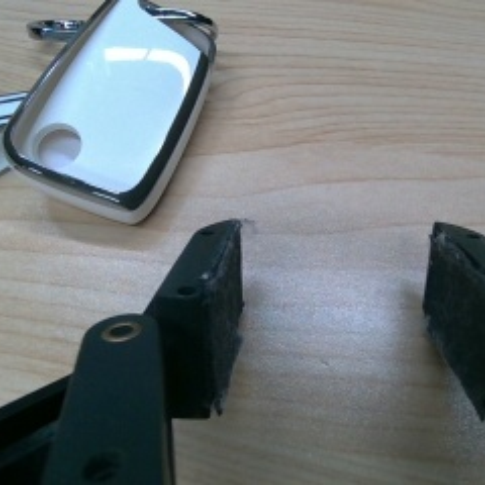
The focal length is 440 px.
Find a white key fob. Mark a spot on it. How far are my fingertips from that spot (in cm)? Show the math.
Where the fingertips would meet: at (333, 267), depth ≈ 11.2 cm
White key fob: at (102, 126), depth ≈ 11.8 cm
Ahead = object depth − fingertip depth = 11.8 − 11.2 = 0.6 cm
Right of the fingertips ≈ -6.2 cm
Down from the fingertips ≈ -3.8 cm
Distance = √(ahead² + right² + down²) = √(0.6² + (-6.2)² + (-3.8)²) = 7.3 cm
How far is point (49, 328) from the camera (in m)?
0.107
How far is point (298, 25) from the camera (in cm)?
16.6
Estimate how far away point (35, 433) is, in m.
0.061
